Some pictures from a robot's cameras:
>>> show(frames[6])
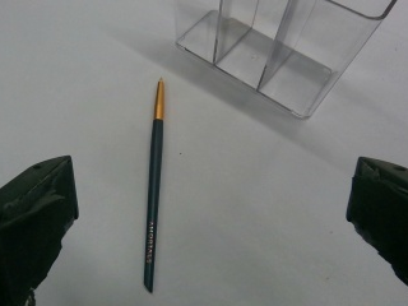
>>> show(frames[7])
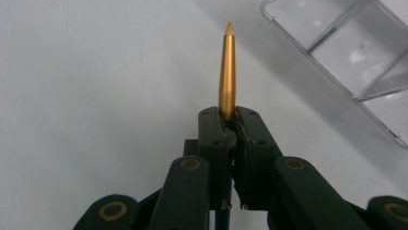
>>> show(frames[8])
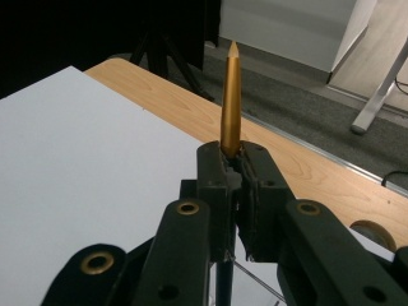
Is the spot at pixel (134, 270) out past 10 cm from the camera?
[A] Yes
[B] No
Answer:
B
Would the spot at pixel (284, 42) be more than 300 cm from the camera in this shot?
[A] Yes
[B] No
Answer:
B
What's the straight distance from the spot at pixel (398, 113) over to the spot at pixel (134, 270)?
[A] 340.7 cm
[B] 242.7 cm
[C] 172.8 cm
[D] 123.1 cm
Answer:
C
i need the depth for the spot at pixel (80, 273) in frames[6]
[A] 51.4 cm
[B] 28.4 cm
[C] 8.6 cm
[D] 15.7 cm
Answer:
D
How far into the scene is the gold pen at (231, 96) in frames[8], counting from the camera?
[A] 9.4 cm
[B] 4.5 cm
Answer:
A
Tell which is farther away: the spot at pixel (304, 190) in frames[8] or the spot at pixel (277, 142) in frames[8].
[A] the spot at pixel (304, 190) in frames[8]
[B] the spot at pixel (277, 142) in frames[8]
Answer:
B
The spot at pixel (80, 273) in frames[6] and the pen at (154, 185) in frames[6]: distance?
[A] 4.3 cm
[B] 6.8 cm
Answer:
B
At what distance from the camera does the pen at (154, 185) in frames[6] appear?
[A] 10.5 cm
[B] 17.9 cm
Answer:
B
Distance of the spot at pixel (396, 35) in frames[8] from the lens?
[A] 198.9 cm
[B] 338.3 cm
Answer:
A
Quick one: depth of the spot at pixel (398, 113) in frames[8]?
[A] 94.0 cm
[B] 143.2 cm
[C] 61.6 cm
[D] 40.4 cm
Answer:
B
